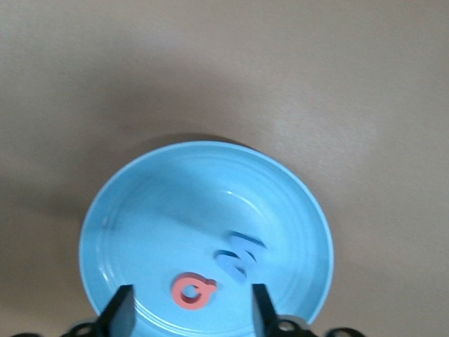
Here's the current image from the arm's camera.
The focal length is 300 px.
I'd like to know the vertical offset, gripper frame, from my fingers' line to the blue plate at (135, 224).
up 2.0 cm
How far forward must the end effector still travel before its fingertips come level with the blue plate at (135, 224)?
about 8.1 cm
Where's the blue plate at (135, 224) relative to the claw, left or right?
left
